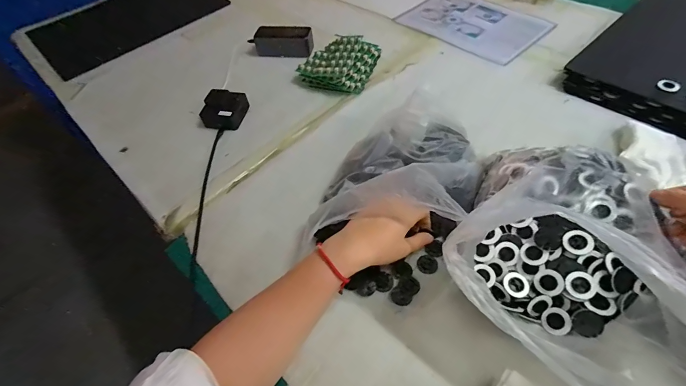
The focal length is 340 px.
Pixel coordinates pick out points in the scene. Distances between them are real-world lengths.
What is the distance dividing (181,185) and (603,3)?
105.3cm

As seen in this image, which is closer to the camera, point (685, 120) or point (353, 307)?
point (353, 307)

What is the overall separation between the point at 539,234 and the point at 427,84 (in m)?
0.386

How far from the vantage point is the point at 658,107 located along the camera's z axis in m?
0.576

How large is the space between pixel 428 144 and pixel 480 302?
272 mm

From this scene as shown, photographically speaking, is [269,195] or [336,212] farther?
[269,195]

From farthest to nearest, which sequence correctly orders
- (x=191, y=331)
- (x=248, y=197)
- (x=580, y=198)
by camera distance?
(x=248, y=197)
(x=191, y=331)
(x=580, y=198)

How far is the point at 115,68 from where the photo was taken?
2.575 ft

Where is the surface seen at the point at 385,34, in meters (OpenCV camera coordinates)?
(0.101, -0.382, 0.821)

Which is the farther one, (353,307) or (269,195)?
(269,195)

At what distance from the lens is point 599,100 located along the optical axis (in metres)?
0.607

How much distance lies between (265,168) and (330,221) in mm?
210

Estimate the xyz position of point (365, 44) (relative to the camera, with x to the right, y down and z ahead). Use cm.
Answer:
(4.7, -32.1, 73.5)

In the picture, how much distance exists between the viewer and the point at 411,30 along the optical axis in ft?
2.697

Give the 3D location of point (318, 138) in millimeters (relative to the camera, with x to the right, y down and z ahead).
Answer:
(-45, -99, 611)

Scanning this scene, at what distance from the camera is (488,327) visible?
39.8 cm

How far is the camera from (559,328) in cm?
35.6

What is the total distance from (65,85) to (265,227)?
647 mm

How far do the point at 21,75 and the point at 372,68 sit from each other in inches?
25.40

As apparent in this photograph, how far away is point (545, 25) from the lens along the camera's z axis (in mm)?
779

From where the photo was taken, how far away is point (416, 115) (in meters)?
0.521

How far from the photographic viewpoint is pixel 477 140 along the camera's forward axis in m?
0.597

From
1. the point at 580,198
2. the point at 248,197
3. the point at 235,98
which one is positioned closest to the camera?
the point at 580,198
